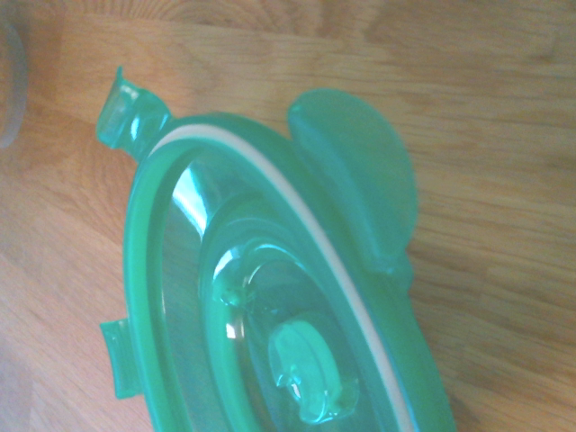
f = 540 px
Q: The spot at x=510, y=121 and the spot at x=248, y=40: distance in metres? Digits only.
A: 0.098
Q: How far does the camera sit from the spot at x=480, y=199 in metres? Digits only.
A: 0.141
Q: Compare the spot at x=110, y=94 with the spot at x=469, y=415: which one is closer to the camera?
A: spot at x=469, y=415
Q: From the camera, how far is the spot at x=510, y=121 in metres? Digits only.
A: 0.134
